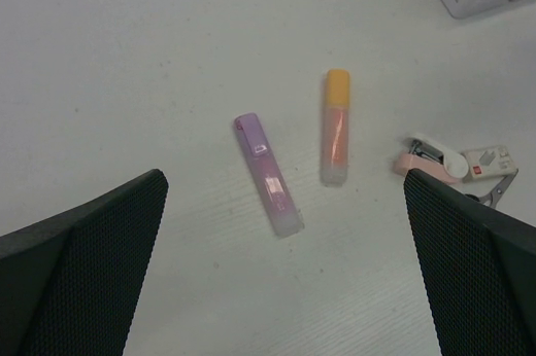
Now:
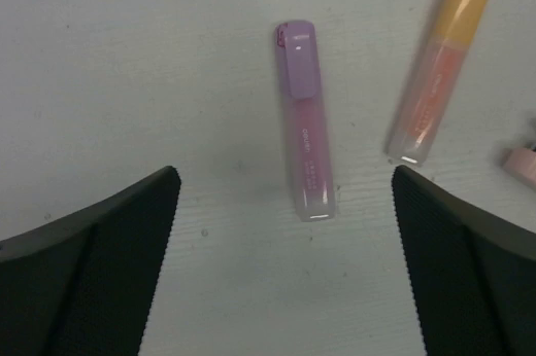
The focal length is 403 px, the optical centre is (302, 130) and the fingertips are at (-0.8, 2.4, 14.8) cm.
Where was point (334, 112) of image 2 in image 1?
[283, 163]
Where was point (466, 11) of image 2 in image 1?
[340, 88]
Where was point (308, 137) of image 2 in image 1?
[270, 177]
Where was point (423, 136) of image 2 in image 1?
[341, 162]
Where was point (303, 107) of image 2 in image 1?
[262, 161]
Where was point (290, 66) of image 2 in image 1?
[248, 138]
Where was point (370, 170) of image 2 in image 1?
[316, 194]
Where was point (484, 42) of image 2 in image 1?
[358, 104]
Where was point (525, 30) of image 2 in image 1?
[377, 93]
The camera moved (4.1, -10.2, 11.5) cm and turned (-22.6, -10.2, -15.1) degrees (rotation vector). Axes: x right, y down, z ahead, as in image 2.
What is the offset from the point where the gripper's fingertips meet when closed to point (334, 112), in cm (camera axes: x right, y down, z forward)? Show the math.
In image 1: (283, 163)
Lens distortion: small
Without the rotation = (283, 163) rotated by (22.6, 10.2, 15.1) degrees = (370, 4)
Parallax in y = 4 − 112 = -108 px
Pixels from centre = 4 − 130 = -126 px
Depth = (focal length × move down − pixels from centre × move ahead) / parallax = (403 × (-10.2) − (-126) × 11.5) / (-108) = (-4110.6 − (-1449)) / (-108) = -2661.6 / (-108) = 24.6 cm
Right of the camera = (x − centre x) × depth / focal length = (334 − 302) × 24.6 / 403 = 2.0 cm
Down from the camera = (y − centre y) × depth / focal length = (112 − 130) × 24.6 / 403 = -1.1 cm
From the fingertips = (right, down, depth) − fingertips = (2.0, -1.1, 24.6) − (-0.8, 2.4, 14.8) = (2.8, -3.5, 9.8) cm
Is that point where the fingertips would close? no
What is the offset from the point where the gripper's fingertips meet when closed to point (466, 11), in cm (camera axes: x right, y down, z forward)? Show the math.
In image 1: (340, 88)
Lens distortion: small
Without the rotation = (340, 88) rotated by (22.6, 10.2, 15.1) degrees = (459, -68)
Parallax in y = -68 − 11 = -79 px
Pixels from centre = -68 − 130 = -198 px
Depth = (focal length × move down − pixels from centre × move ahead) / parallax = (403 × (-10.2) − (-198) × 11.5) / (-79) = (-4110.6 − (-2277)) / (-79) = -1833.6 / (-79) = 23.2 cm
Right of the camera = (x − centre x) × depth / focal length = (466 − 302) × 23.2 / 403 = 9.4 cm
Down from the camera = (y − centre y) × depth / focal length = (11 − 130) × 23.2 / 403 = -6.9 cm
From the fingertips = (right, down, depth) − fingertips = (9.4, -6.9, 23.2) − (-0.8, 2.4, 14.8) = (10.2, -9.3, 8.4) cm
Is that point where the fingertips would close? no
